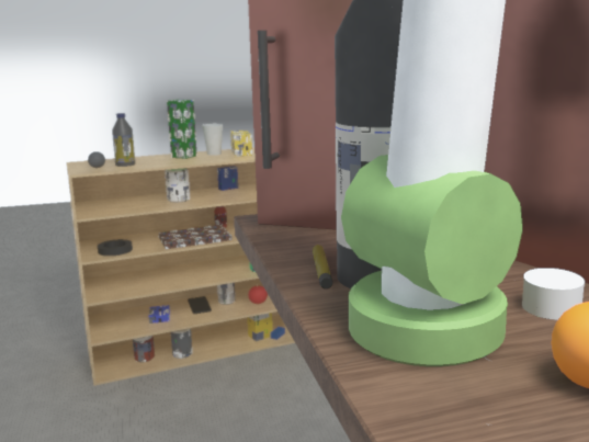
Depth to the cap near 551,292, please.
~520 millimeters.
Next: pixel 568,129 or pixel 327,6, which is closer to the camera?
Pixel 568,129.
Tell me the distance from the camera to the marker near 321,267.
~634 millimeters.
